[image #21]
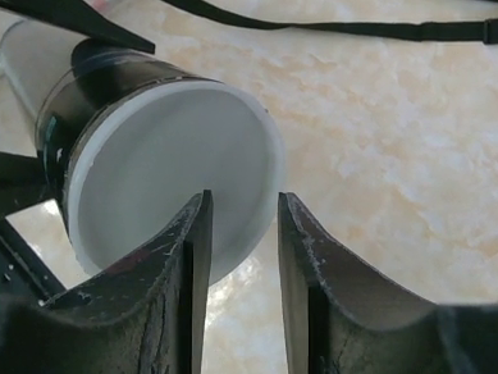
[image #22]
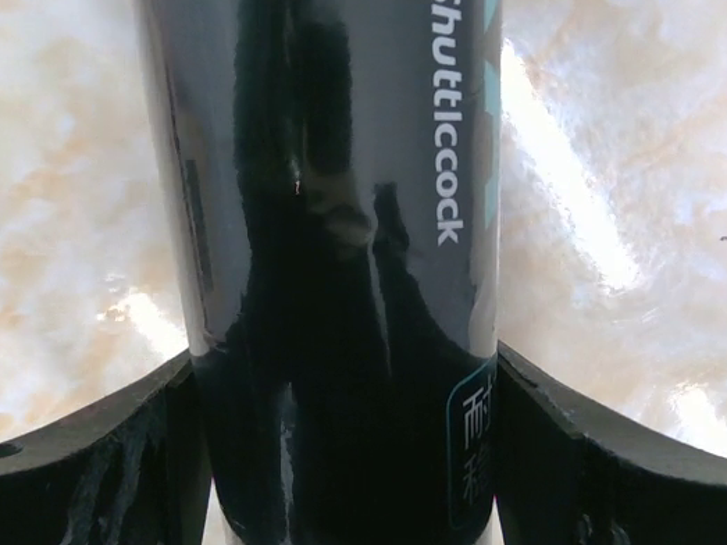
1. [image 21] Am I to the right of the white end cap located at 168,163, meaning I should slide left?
yes
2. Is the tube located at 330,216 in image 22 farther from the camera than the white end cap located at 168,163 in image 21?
no
